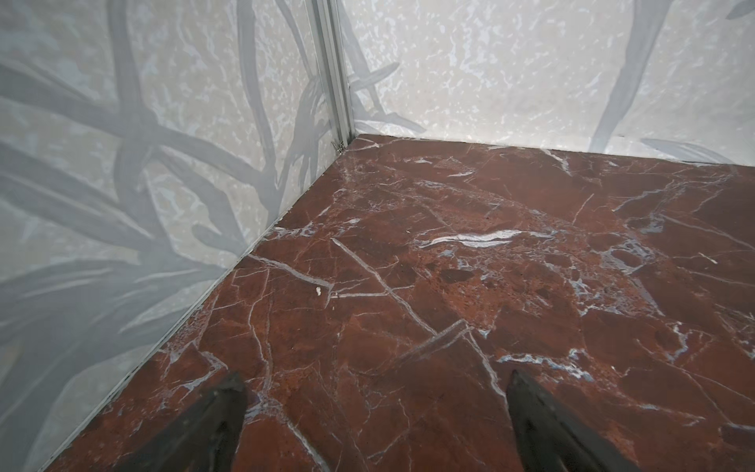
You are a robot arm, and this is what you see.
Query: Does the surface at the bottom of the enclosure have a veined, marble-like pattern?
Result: Yes, it does.
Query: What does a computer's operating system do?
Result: It manages the computer's hardware and lets other programs run on it.
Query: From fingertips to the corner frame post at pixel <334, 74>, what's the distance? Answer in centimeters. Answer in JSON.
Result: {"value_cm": 43.9}
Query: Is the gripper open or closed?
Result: The gripper is open, with a wide gap between its two dark fingers.
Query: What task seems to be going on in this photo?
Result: No clear task can be seen, as the gripper is just over a mostly bare surface and isn't handling anything.
